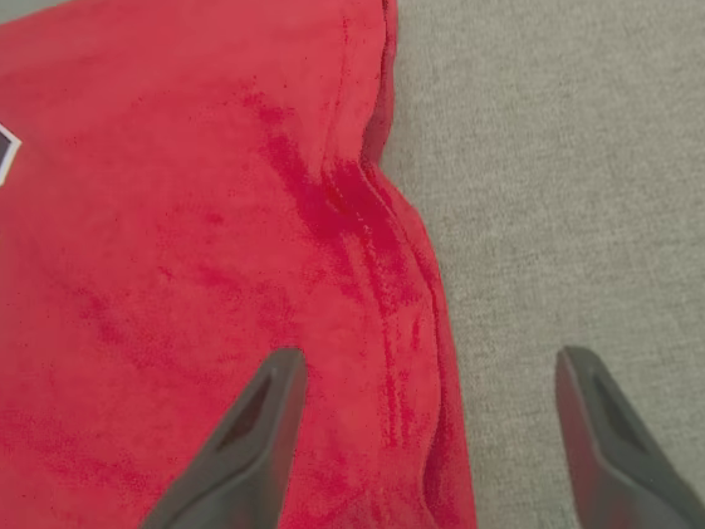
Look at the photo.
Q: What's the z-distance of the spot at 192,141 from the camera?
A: 9.1 inches, roughly.
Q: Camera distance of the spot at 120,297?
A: Estimated at 7.7 inches.
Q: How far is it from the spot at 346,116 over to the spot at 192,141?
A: That's roughly 2.3 inches.
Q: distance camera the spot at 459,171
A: 7.9 inches or so.
